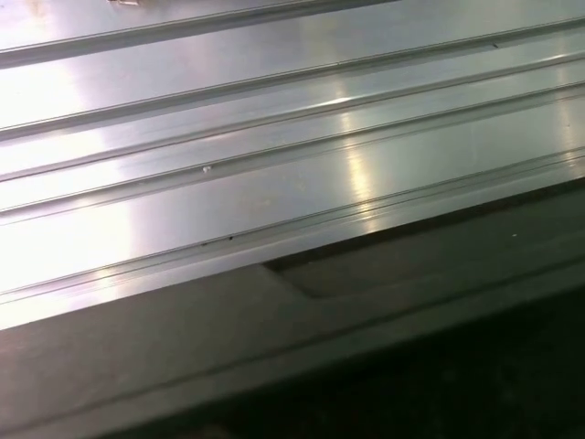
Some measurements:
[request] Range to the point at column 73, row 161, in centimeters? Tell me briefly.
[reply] The camera is 18.3 cm from the point at column 73, row 161.
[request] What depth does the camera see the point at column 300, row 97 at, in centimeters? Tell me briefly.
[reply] It's 19.9 cm away.
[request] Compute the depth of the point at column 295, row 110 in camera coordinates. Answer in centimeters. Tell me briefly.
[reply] About 19.8 cm.
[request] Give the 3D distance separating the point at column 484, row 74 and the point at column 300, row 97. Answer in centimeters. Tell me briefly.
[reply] They're about 11.3 cm apart.
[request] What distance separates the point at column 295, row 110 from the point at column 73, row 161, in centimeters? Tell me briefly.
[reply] Close to 11.9 cm.
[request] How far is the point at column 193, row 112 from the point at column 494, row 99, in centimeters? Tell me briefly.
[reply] Around 17.6 cm.
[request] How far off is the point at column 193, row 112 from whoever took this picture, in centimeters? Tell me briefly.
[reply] I'd say 19.0 cm.
